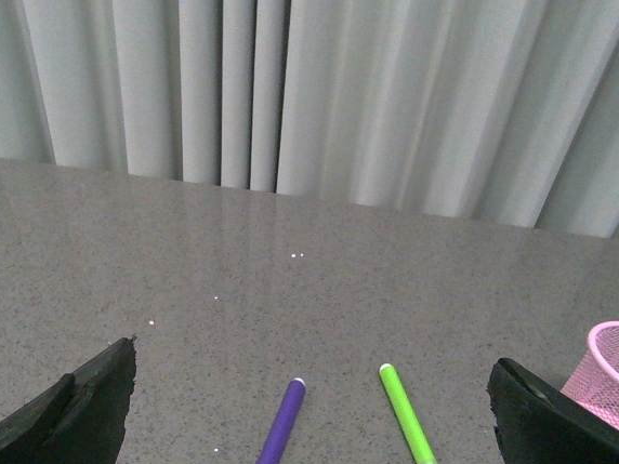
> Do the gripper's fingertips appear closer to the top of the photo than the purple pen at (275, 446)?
Yes.
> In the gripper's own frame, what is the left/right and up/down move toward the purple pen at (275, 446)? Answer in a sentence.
You point straight at the purple pen at (275, 446) after moving 0.6 centimeters to the left and 20.7 centimeters down.
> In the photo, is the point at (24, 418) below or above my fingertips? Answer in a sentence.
In the photo, the point at (24, 418) is below the fingertips.
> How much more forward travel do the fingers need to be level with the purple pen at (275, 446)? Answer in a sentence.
In the pointing direction, the distance still to close between the jaws and the purple pen at (275, 446) is 13.3 centimeters.
